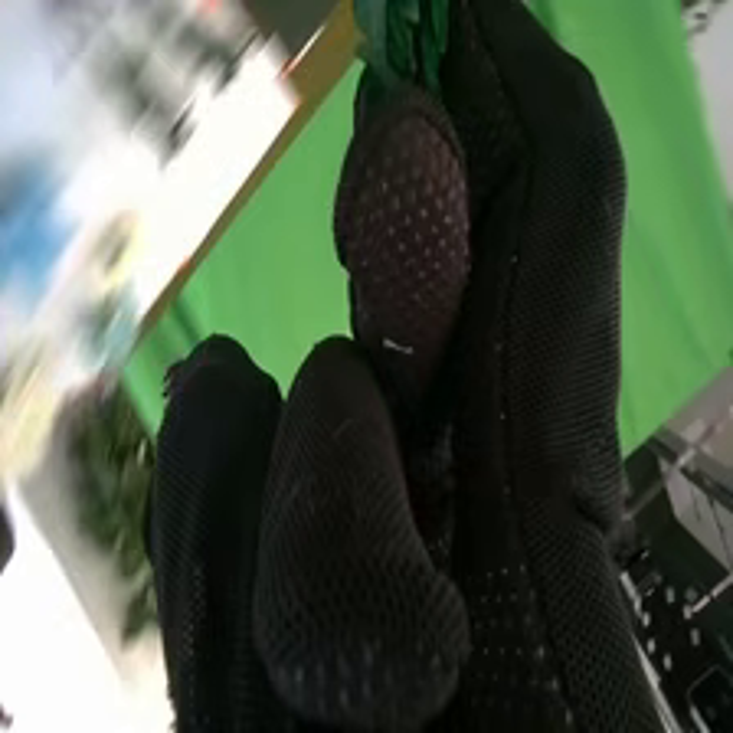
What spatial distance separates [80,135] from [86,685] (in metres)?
3.13

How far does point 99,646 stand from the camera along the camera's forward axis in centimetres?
245.5

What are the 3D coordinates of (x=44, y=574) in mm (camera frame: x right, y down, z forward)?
(-2121, 771, 2386)

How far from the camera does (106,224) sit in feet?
0.81

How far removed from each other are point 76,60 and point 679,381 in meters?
1.71

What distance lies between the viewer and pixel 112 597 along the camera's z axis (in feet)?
8.52

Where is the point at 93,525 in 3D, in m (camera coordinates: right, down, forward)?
(-1.976, 0.648, 2.614)

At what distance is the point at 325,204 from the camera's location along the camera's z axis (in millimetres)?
1264

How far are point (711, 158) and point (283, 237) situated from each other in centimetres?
142.3

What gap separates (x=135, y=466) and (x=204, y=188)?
2803 mm

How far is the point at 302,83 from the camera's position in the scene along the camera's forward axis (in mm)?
367

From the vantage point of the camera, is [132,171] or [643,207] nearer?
[132,171]

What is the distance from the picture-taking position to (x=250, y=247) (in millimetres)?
1328

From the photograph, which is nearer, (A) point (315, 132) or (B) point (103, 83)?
(B) point (103, 83)

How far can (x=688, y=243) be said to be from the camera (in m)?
1.25

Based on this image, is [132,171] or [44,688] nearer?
[132,171]

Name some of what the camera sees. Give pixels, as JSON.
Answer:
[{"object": "green leafy sprig", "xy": [400, 37]}]

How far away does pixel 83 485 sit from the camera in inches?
102.27
